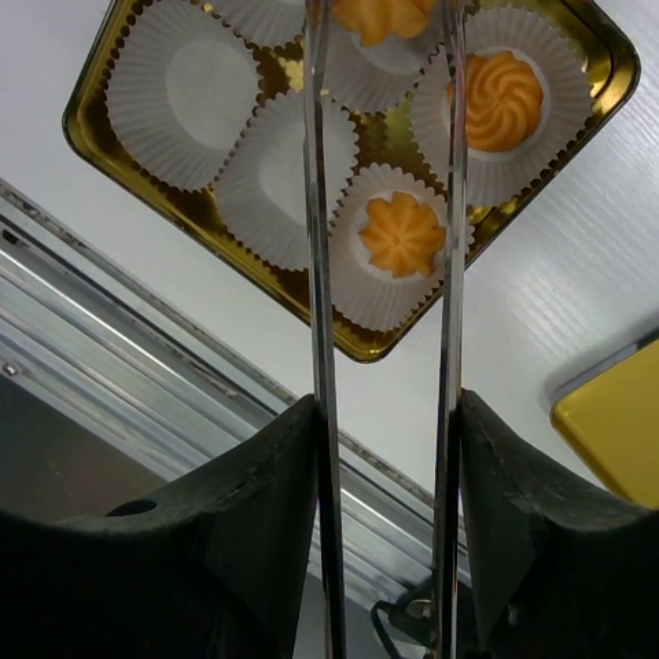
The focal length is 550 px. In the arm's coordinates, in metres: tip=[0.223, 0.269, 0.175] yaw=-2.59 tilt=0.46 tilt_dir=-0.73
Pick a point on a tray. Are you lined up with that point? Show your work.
Tray: at (613, 61)
Going straight down, the gripper lands at: (436, 258)
Error right in the picture ≈ 0.067 m
Error up in the picture ≈ 0.087 m
Picture right, in the arm's axes = (cos(yaw), sin(yaw)) = (cos(-2.59), sin(-2.59)) = (-0.852, -0.524)
Picture up, in the arm's axes = (-sin(yaw), cos(yaw)) = (0.524, -0.852)
Move = error right × picture right + error up × picture up = 0.067 × (-0.852, -0.524) + 0.087 × (0.524, -0.852) = (-0.011, -0.109) m
Goal = tip + move = (0.223, 0.269) + (-0.011, -0.109) = (0.212, 0.160) m
Length of the move = √((-0.011)² + (-0.109)²) = 0.110 m
Lined up (within 0.02 m)? 0.110 ≥ 0.02, so no
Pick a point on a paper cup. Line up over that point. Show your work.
Paper cup: at (181, 92)
Going straight down, the gripper lands at: (436, 258)
Error right in the picture ≈ -0.115 m
Error up in the picture ≈ 0.078 m
Picture right, in the arm's axes = (cos(yaw), sin(yaw)) = (cos(-2.59), sin(-2.59)) = (-0.852, -0.524)
Picture up, in the arm's axes = (-sin(yaw), cos(yaw)) = (0.524, -0.852)
Move = error right × picture right + error up × picture up = -0.115 × (-0.852, -0.524) + 0.078 × (0.524, -0.852) = (0.139, -0.006) m
Goal = tip + move = (0.223, 0.269) + (0.139, -0.006) = (0.362, 0.263) m
Length of the move = √(0.139² + (-0.006)²) = 0.139 m
Lined up to begin with (within 0.02 m)? 0.139 ≥ 0.02, so no
